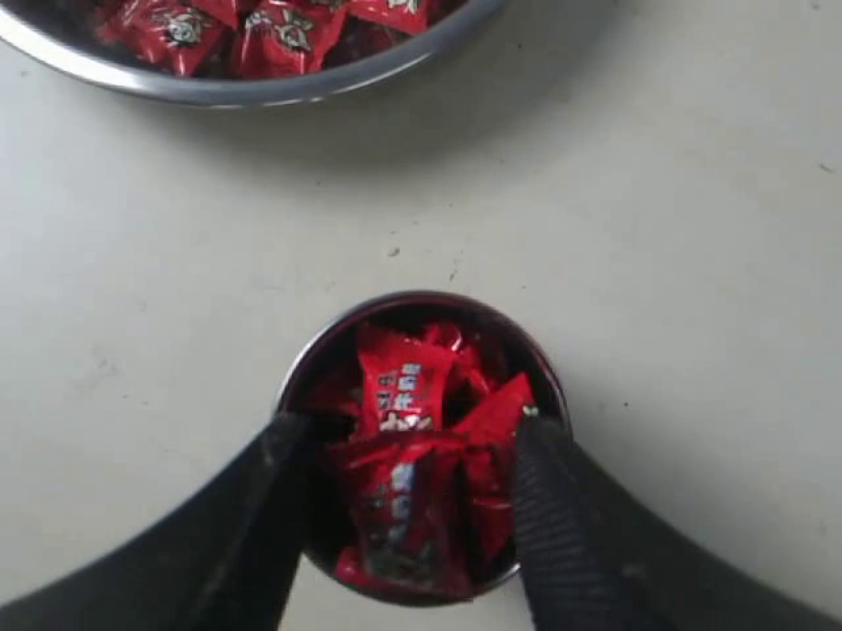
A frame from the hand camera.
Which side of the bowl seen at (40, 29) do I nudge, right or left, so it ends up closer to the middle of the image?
left
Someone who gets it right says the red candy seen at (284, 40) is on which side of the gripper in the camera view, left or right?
left
